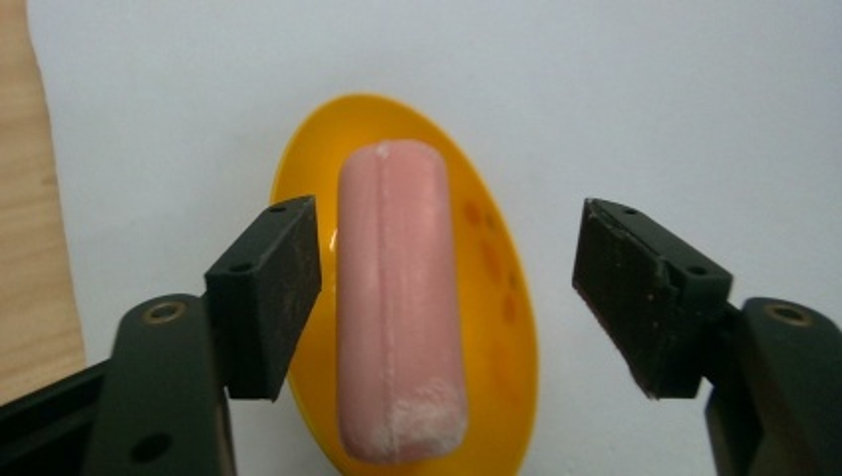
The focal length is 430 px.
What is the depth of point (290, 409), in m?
0.158
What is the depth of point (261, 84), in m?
0.205
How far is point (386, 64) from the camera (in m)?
0.218
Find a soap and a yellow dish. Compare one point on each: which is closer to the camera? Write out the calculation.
Soap: pixel (402, 399), depth ≈ 9.0 cm
Yellow dish: pixel (360, 119), depth ≈ 14.8 cm
Comparison: 9.0 < 14.8
Answer: soap
